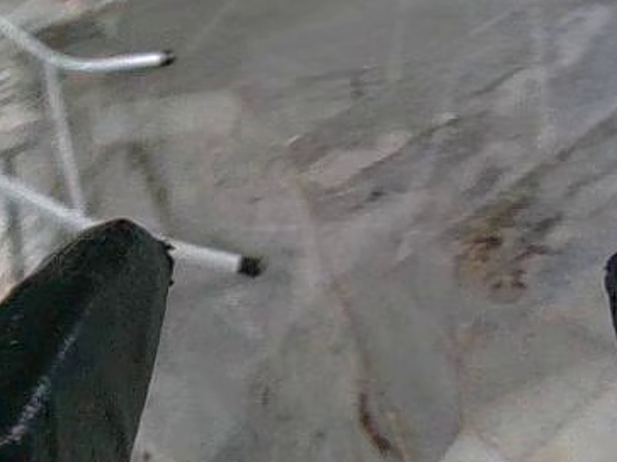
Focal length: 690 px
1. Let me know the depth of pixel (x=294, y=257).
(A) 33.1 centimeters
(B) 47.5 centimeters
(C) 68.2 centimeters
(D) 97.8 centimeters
D
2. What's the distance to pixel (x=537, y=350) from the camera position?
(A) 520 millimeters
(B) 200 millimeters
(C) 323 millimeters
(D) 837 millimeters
D
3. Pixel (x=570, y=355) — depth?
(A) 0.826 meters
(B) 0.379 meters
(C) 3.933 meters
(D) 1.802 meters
A
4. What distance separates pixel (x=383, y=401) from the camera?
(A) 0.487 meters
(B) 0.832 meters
B
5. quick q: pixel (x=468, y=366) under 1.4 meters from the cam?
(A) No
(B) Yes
B
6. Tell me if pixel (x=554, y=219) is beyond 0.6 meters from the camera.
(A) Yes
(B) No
A
